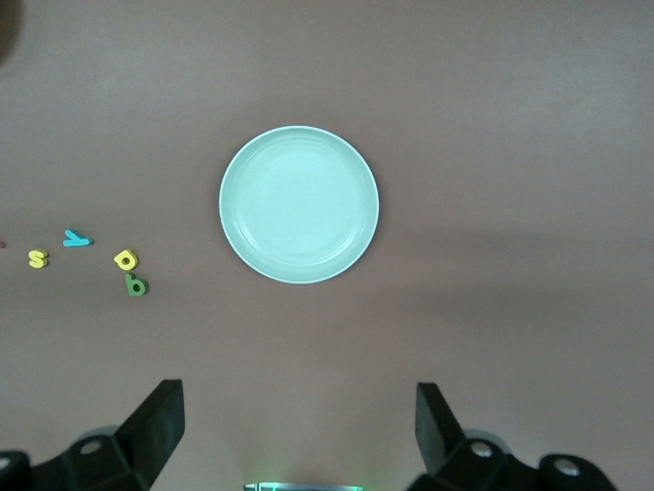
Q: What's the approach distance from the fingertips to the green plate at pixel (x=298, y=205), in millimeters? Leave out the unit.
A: 356
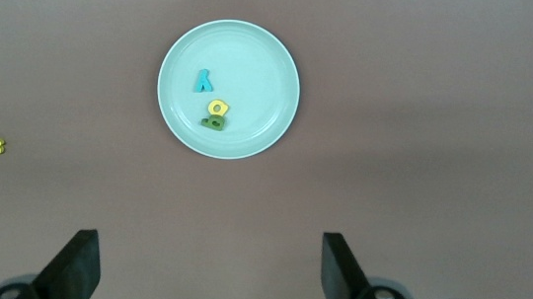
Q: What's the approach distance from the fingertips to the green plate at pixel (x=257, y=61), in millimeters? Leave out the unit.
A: 389
